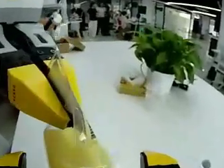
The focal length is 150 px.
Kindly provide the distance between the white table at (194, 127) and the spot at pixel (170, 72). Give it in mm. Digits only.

266

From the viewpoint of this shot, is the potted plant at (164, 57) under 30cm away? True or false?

false

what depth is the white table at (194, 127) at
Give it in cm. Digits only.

53.3

